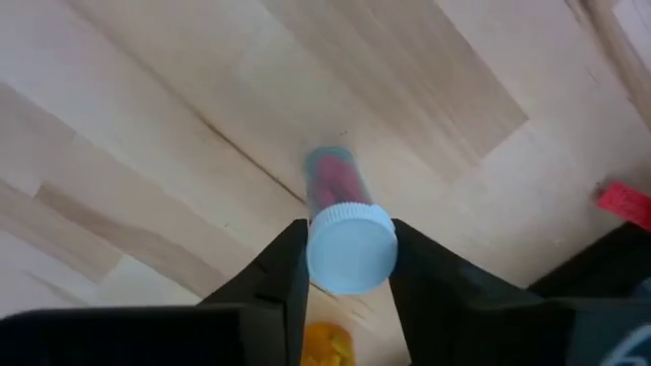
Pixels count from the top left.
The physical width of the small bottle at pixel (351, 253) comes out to 22 mm.
